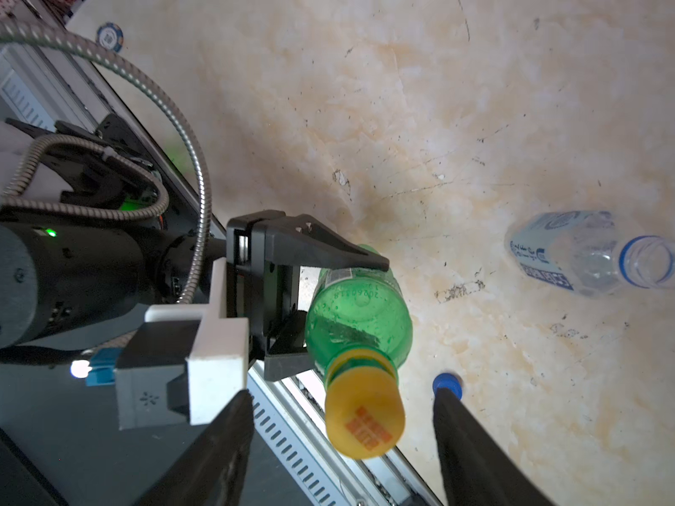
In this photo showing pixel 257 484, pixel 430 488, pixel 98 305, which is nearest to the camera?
pixel 98 305

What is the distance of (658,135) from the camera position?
0.971 ft

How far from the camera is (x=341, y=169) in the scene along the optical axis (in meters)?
0.35

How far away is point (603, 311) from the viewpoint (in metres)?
0.31

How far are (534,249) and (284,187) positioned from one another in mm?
278

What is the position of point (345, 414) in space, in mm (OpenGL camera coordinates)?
(3, -48, -91)

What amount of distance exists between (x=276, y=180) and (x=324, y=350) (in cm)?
27.0

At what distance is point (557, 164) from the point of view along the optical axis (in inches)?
12.30

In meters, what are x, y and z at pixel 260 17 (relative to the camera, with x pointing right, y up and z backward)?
(-0.097, 0.277, -0.355)

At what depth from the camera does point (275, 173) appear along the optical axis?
0.36 meters

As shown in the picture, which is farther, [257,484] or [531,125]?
[257,484]

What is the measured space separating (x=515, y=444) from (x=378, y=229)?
0.946 ft

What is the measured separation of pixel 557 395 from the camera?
325mm

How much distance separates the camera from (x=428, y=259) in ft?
1.11

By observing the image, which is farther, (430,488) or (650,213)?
(430,488)

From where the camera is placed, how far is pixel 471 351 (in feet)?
1.10

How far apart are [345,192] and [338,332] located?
0.781 ft

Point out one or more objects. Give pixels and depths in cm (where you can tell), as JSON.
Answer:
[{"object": "dark chip", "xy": [109, 37], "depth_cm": 38.7}, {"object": "clear bottle", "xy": [594, 258]}, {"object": "yellow cap", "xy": [363, 421], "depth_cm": 9.1}]
